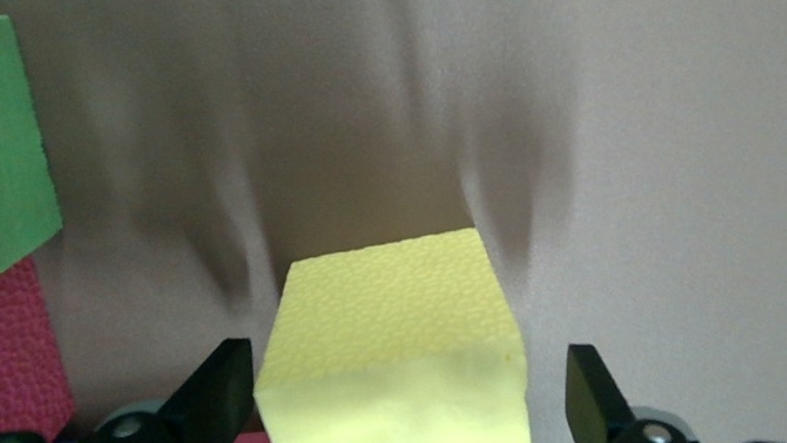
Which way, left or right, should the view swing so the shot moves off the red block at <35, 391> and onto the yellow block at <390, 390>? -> Right
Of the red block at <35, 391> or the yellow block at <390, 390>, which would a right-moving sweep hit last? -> The yellow block
